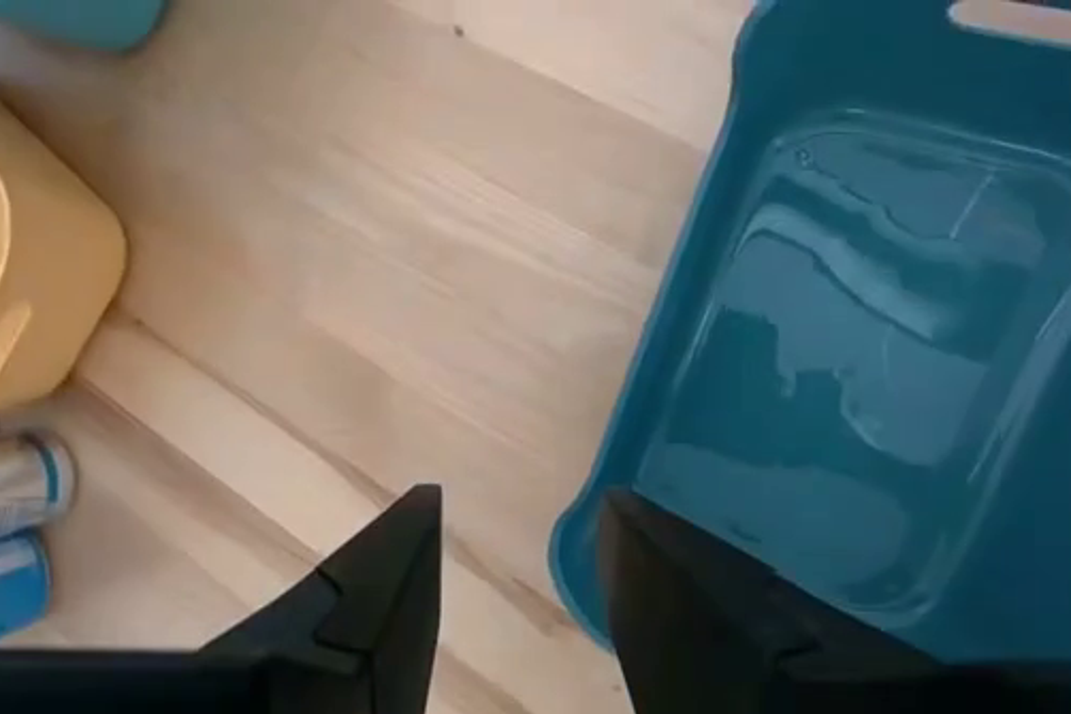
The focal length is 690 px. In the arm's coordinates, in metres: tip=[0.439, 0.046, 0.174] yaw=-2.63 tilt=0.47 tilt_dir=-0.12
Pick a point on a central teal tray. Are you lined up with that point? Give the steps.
Central teal tray: pixel (882, 365)
Spot straight below the gripper: (650, 403)
Gap right in the picture ≈ 0.078 m
Gap up in the picture ≈ 0.015 m
Picture right, in the arm's axes = (cos(yaw), sin(yaw)) = (cos(-2.63), sin(-2.63)) = (-0.872, -0.490)
Picture up, in the arm's axes = (-sin(yaw), cos(yaw)) = (0.490, -0.872)
Move = gap right × picture right + gap up × picture up = 0.078 × (-0.872, -0.490) + 0.015 × (0.490, -0.872) = (-0.061, -0.051) m
Target = tip + move = (0.439, 0.046) + (-0.061, -0.051) = (0.378, -0.005) m
Length of the move = √((-0.061)² + (-0.051)²) = 0.080 m
Lined up (within 0.02 m)? 0.080 ≥ 0.02, so no
